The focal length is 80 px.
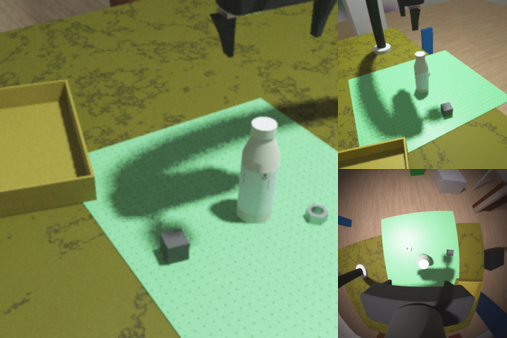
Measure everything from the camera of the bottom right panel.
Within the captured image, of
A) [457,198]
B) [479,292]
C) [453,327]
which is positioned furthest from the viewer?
[457,198]

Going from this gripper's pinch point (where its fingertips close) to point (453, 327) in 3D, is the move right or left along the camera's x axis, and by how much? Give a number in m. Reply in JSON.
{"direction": "right", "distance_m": 0.307}

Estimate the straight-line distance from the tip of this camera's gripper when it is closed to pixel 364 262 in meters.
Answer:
0.40

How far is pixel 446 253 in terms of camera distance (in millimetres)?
379

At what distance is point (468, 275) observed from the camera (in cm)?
39.4

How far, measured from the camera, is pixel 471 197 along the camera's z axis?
3.749 feet

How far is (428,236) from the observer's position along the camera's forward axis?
371mm

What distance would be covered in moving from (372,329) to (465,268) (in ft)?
3.47

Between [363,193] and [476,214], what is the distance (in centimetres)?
248.9

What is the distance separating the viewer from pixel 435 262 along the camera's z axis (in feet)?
1.25

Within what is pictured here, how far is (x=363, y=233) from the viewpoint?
116.4 cm

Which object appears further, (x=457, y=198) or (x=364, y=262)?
(x=457, y=198)

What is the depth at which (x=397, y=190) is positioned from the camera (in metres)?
1.11

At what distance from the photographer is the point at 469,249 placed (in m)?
0.38

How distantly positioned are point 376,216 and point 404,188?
2.527 ft

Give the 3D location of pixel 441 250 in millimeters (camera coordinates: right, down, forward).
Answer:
(92, -14, 377)

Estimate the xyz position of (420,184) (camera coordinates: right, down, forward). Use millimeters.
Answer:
(12, -1328, 1108)

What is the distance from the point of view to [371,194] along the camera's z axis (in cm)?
109.3

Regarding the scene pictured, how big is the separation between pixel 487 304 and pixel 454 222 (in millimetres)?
1595

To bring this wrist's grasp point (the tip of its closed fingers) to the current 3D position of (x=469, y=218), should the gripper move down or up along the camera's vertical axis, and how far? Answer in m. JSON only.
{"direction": "up", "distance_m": 0.694}

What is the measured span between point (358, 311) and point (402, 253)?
2.415ft

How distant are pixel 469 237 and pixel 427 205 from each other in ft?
3.51

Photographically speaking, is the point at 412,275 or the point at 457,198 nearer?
the point at 412,275

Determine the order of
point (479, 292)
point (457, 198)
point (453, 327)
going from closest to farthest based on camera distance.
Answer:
point (479, 292), point (453, 327), point (457, 198)

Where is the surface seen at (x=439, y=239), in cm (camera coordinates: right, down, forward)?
(8.1, -6.7, 37.3)

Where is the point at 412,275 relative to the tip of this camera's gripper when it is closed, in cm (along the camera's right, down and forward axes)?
(-4.0, 5.2, 23.4)

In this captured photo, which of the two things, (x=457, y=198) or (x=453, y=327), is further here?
(x=457, y=198)
